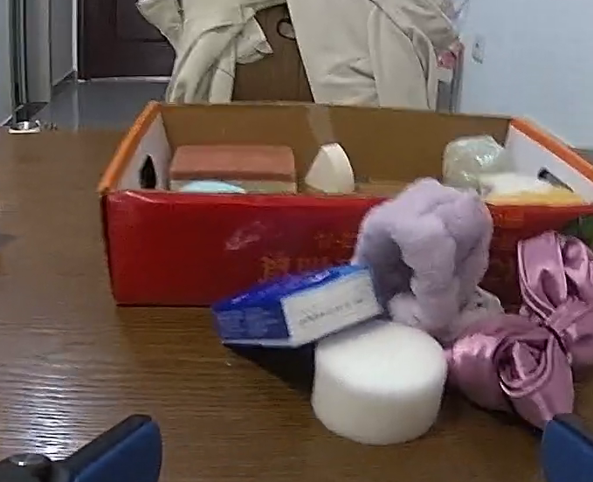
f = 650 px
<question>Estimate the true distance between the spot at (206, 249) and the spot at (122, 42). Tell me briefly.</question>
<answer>They're about 4710 millimeters apart.</answer>
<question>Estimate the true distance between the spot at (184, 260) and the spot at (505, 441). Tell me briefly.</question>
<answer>They're about 198 millimeters apart.</answer>
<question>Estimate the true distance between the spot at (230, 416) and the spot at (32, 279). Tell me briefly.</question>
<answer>They're about 186 millimeters apart.</answer>
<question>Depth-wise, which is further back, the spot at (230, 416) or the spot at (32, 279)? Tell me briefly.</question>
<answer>The more distant is the spot at (32, 279).</answer>
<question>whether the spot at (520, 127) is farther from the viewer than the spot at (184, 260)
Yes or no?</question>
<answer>yes</answer>
